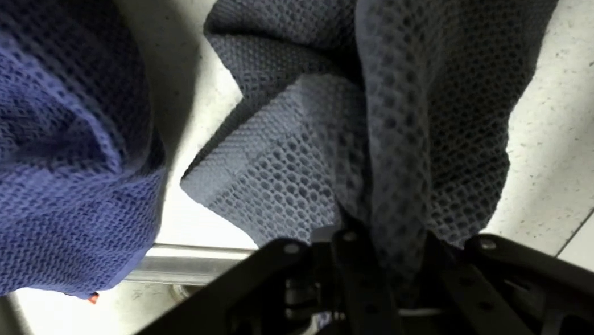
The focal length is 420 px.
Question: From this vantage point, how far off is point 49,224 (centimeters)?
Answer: It's 23.1 centimeters away.

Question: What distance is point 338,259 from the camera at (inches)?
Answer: Maybe 4.2 inches.

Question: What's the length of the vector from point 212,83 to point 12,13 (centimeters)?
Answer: Approximately 10.4 centimeters.

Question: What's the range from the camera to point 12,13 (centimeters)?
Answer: It's roughly 13.1 centimeters from the lens.

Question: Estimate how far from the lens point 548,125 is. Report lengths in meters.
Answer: Somewhere near 0.259 meters.

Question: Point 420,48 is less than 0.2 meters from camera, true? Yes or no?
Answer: yes

